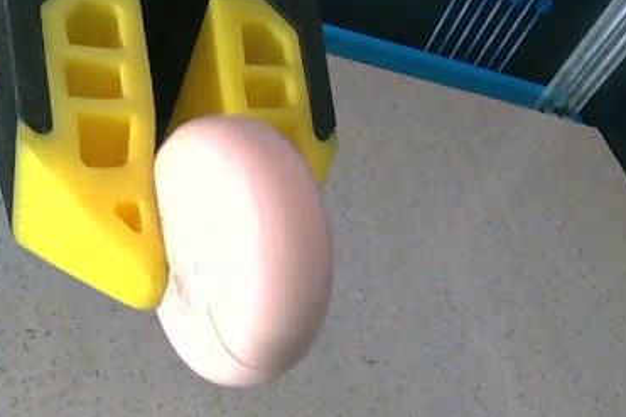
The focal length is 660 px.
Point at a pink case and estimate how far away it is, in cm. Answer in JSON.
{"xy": [242, 254], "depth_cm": 10.7}
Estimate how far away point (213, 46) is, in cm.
13.9
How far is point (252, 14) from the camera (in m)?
0.14
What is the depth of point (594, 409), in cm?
50.8
